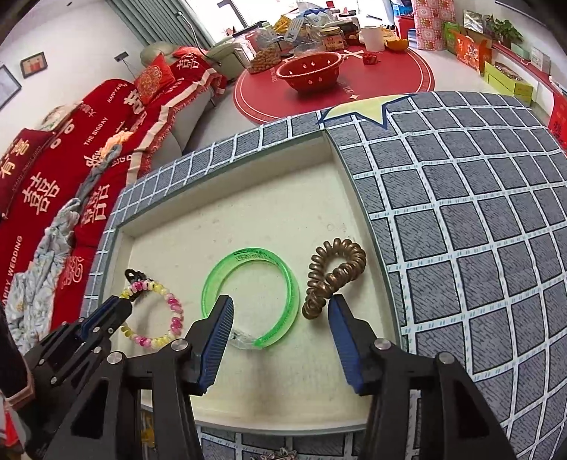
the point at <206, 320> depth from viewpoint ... 92 mm.
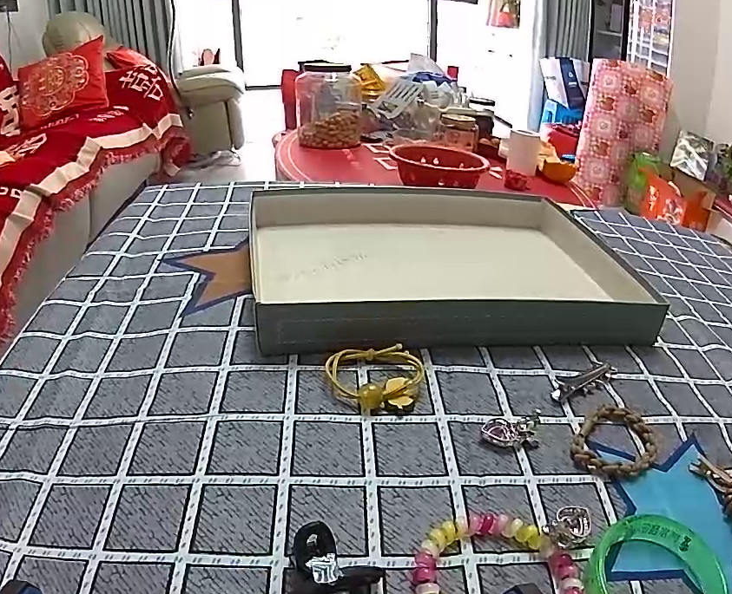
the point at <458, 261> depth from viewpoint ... 436 mm.
